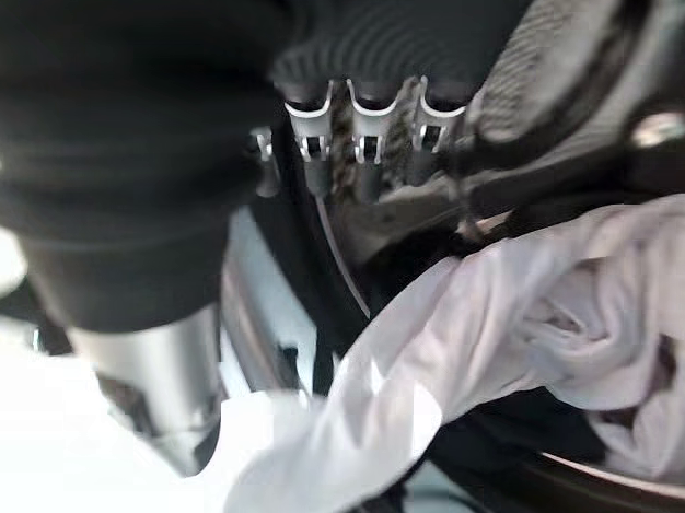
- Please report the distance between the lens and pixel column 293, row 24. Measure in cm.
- I'd say 5.5 centimetres.
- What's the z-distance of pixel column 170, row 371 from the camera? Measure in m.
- Roughly 0.076 metres from the viewpoint.
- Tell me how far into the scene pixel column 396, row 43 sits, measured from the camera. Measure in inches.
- 2.5 inches or so.
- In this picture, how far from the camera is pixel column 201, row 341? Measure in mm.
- 77 millimetres or so.
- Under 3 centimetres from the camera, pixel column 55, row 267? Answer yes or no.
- No.
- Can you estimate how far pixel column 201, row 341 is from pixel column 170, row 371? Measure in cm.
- Best guess: 1.0 centimetres.
